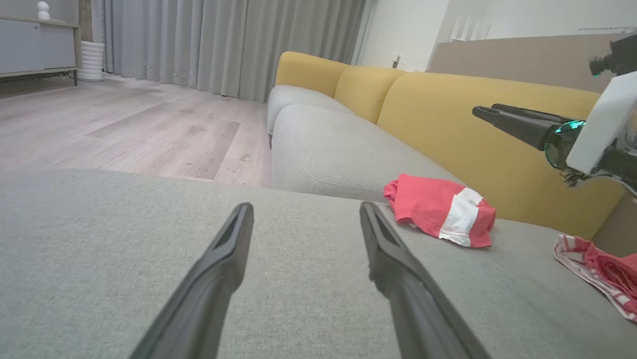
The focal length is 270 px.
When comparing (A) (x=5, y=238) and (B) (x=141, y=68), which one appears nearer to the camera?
(A) (x=5, y=238)

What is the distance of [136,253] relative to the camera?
9.03 inches

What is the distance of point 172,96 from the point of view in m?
2.641

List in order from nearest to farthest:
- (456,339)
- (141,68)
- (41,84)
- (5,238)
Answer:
(456,339) → (5,238) → (41,84) → (141,68)

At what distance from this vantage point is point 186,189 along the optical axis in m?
0.364

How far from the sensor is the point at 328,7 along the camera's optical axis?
320.2 centimetres

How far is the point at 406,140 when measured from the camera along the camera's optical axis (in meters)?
1.330

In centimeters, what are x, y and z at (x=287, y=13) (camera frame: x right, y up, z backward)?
(-36.1, 191.8, -315.7)

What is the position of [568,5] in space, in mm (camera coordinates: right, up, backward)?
(1145, 796, -1247)

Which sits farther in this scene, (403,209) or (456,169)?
(456,169)

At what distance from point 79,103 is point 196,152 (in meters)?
1.114

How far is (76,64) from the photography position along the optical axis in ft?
6.958

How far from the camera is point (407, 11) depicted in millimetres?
2198

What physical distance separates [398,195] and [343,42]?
11.140 feet

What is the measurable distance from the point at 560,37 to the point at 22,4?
3.301 meters

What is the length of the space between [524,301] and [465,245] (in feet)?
0.305

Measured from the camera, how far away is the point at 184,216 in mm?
300

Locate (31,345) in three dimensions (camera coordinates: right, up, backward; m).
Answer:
(-0.174, -0.101, -0.143)

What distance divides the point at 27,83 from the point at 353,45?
3.204m

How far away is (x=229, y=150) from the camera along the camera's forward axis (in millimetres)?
1599

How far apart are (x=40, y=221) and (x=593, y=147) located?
49.8 centimetres

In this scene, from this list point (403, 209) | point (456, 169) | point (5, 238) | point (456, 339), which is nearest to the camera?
point (456, 339)
